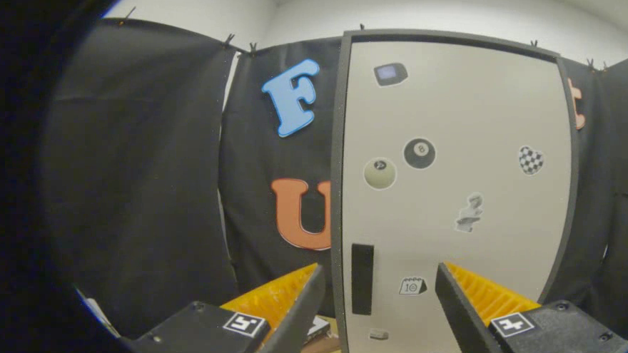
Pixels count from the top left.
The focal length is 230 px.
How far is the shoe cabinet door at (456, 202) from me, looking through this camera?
About 26.8 centimeters.
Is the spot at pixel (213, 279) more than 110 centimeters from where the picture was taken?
No.
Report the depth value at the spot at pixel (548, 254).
About 19.7 centimeters.
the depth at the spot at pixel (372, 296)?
About 31.8 centimeters.
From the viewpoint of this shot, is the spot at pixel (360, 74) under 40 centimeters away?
Yes.
